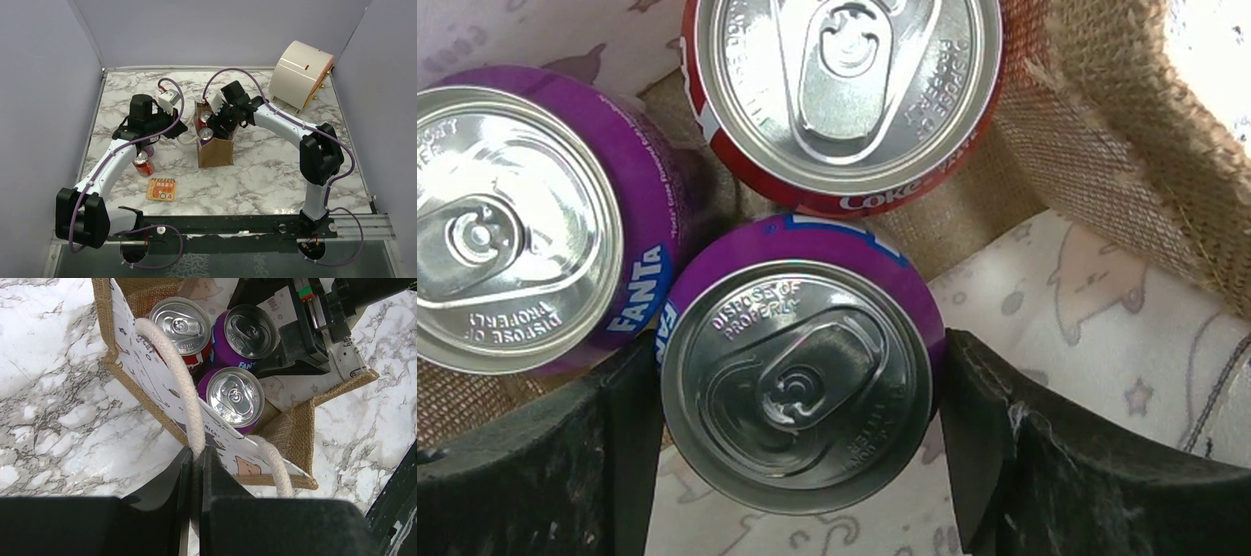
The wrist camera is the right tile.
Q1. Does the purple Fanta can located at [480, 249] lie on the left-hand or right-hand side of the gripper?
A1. Left

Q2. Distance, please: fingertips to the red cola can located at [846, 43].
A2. 73 millimeters

